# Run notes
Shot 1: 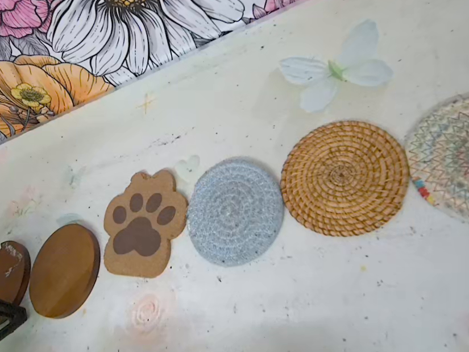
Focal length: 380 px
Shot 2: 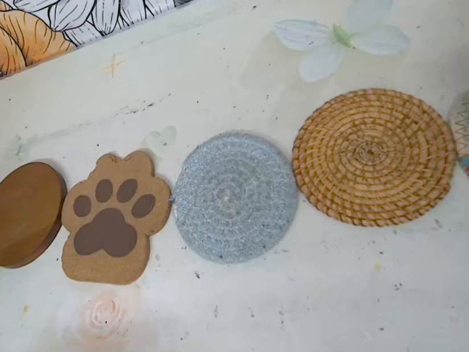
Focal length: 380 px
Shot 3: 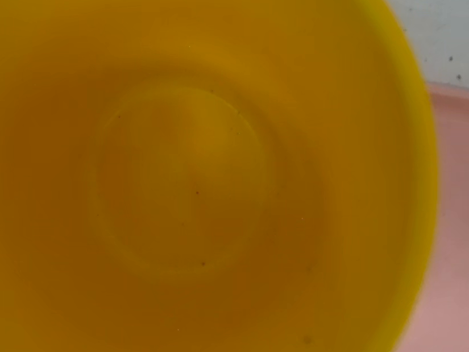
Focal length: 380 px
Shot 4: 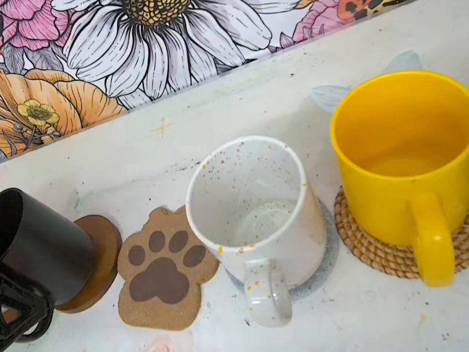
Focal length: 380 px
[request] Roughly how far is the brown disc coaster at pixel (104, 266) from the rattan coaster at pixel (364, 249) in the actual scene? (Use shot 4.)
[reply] 25.6cm.
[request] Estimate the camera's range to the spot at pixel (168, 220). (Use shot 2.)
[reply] 33.3cm.
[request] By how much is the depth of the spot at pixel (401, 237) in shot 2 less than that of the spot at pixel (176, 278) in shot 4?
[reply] 8.9cm.
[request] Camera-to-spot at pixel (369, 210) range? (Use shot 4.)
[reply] 28.7cm.
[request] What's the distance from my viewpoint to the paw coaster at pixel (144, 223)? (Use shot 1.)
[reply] 43.4cm.
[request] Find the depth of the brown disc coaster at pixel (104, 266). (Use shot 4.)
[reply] 40.3cm.
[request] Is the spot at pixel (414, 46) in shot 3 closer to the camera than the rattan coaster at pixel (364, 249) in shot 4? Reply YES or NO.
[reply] YES.
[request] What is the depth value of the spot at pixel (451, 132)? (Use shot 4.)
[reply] 28.2cm.
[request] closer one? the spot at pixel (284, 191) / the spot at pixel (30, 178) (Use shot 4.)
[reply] The spot at pixel (284, 191).
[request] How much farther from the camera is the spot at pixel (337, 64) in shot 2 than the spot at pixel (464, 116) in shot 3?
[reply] 18.1cm.
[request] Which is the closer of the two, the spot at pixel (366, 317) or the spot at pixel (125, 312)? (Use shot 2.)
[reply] The spot at pixel (366, 317).
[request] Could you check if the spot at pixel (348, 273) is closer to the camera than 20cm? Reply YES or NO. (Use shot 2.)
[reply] NO.
